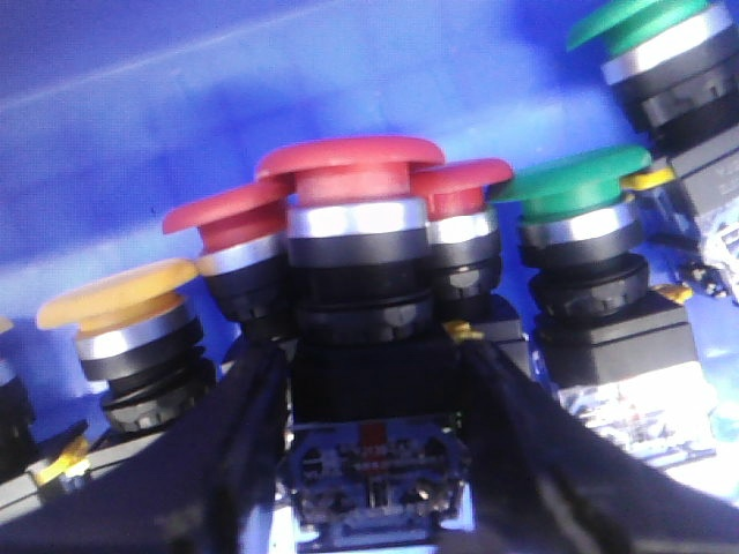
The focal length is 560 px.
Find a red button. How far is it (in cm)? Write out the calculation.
Location: (450, 187)
Endpoints: (458, 163), (468, 214)
Apparent span = sqrt((468 - 458)**2 + (214 - 163)**2) = 52 px
Real span ~ 1.2 cm
Depth = focal length * real span / apparent span = 560 * 1.2 / 52 = 12.9 cm
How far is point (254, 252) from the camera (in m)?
0.132
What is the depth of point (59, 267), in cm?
16.0
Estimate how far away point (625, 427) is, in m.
0.138
